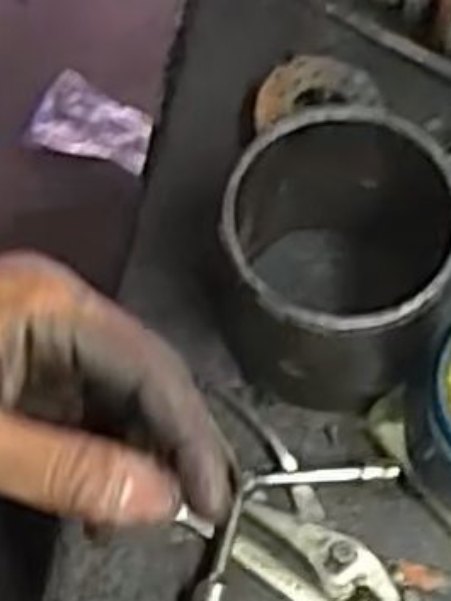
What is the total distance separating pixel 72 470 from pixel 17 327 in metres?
0.045

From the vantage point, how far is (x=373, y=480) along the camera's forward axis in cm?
58.4

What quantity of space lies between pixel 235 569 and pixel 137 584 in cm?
4.9

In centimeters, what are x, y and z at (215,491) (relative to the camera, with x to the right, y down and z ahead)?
(-0.3, 5.6, 33.8)

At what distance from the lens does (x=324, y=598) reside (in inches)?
21.98

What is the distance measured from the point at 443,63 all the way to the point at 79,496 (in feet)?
1.396

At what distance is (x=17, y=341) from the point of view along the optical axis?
1.109 ft

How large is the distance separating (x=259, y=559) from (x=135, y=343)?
0.254 m

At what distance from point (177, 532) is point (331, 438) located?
92 mm

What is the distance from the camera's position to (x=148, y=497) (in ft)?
1.078

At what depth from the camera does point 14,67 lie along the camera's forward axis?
5.639 ft

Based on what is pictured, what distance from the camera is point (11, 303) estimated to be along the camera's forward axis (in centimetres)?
33.6

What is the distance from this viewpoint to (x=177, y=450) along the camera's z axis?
339 millimetres

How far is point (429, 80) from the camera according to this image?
2.179ft

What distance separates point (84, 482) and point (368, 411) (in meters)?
0.294

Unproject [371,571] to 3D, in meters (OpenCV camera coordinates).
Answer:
(0.071, 0.132, 0.557)

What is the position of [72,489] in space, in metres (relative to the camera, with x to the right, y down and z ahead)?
(-0.043, 0.053, 0.325)

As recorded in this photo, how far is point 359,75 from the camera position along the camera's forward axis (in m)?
0.655
